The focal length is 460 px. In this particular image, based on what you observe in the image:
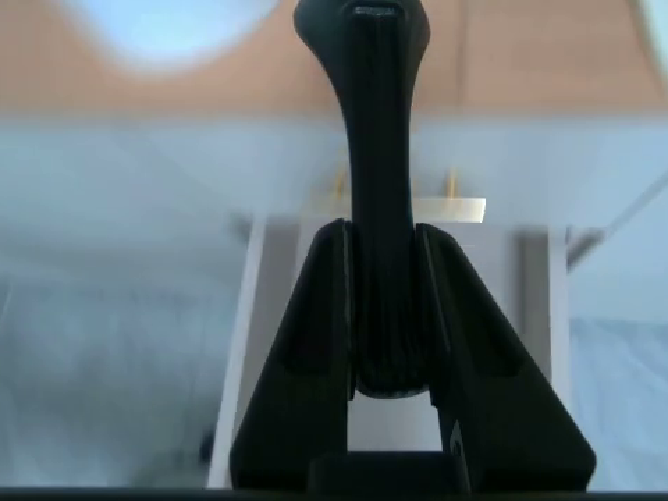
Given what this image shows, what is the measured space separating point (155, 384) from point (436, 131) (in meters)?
1.032

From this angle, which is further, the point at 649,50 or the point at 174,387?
the point at 174,387

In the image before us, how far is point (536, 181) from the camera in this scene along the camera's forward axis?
0.324m

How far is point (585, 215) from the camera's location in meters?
0.368

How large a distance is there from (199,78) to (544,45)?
0.224 metres

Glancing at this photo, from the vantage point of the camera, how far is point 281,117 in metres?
0.286

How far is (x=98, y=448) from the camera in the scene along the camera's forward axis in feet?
3.548

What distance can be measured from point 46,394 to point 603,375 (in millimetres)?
1288

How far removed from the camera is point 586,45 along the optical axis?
270 mm

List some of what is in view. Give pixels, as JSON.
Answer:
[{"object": "black utensil", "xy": [373, 113]}]

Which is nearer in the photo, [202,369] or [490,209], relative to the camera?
[490,209]

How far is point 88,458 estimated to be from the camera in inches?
42.55

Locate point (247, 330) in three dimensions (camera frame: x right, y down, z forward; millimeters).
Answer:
(-96, 90, 510)

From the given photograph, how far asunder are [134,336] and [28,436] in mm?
349

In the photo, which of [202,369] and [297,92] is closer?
[297,92]

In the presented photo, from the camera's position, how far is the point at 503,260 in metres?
0.499

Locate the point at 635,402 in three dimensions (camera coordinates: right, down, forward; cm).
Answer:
(58.9, 29.8, 85.9)

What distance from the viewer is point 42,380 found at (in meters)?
1.163
